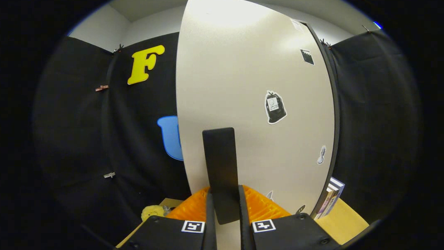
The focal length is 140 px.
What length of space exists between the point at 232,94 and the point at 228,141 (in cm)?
6.1

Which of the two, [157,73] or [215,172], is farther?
[157,73]

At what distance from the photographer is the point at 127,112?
0.679 meters

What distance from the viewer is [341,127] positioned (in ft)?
2.326

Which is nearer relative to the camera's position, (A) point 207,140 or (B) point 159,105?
(A) point 207,140

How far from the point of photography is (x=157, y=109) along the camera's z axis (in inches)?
27.00

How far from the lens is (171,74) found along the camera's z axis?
67.5 cm

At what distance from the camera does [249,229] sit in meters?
0.060

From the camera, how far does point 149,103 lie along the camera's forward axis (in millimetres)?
683

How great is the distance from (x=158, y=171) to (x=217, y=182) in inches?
28.23

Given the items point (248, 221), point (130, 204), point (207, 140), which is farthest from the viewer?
point (130, 204)

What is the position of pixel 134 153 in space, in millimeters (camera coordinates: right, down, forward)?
(-528, 190, 673)

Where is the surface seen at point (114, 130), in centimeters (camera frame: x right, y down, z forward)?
(-67.4, 2.9, 65.1)

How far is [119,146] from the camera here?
657 millimetres

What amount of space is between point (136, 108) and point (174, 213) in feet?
2.574

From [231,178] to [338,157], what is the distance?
108.0 centimetres

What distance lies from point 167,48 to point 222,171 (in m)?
0.880

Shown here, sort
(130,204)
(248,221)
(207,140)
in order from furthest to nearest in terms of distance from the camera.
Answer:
(130,204) > (207,140) > (248,221)

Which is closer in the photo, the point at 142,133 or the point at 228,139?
the point at 228,139

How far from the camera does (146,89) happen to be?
677 mm

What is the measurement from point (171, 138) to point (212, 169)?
2.064ft

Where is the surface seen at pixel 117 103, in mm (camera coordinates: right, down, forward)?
(-659, -156, 660)

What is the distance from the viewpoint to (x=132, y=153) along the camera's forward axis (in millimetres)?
672
